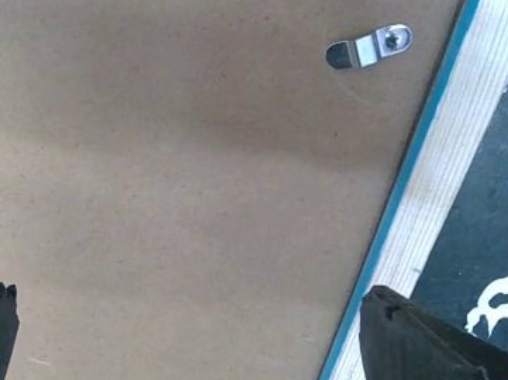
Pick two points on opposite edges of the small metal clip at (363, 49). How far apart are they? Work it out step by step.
True span: about 2.4 cm
Endpoints: (327, 61), (411, 35)
Span in the image = sqrt((411 - 327)^2 + (61 - 35)^2) = 88 px
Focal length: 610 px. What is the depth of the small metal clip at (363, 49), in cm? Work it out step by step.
Distance = focal length * true span / span in the image = 610 * 2.4 / 88 = 16.6 cm
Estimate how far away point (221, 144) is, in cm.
19.4
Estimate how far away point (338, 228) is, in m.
0.205
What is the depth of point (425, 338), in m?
0.105
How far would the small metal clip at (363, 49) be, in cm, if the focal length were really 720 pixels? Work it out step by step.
Distance = focal length * true span / span in the image = 720 * 2.4 / 88 = 19.6 cm
